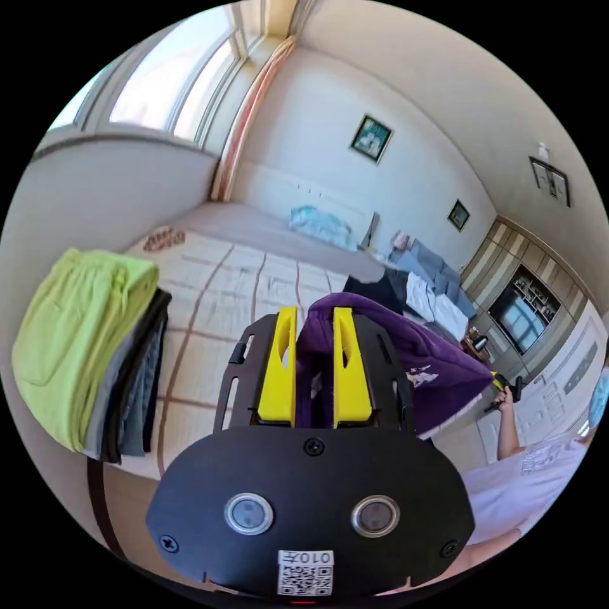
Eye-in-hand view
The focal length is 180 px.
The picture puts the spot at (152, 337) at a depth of 305 mm.
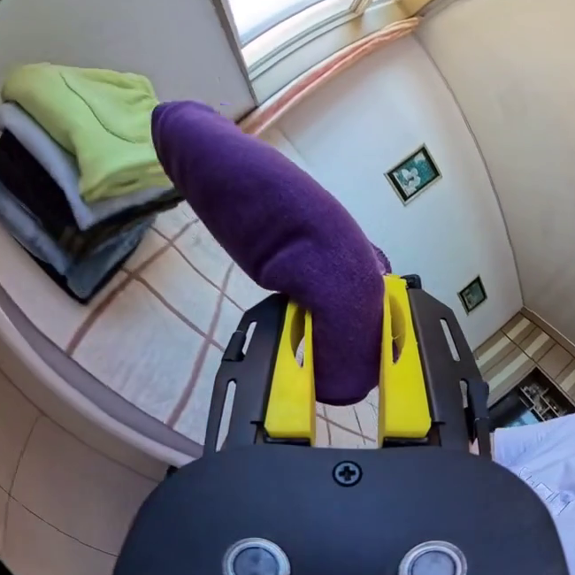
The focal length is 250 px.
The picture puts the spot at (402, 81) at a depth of 1947 mm.
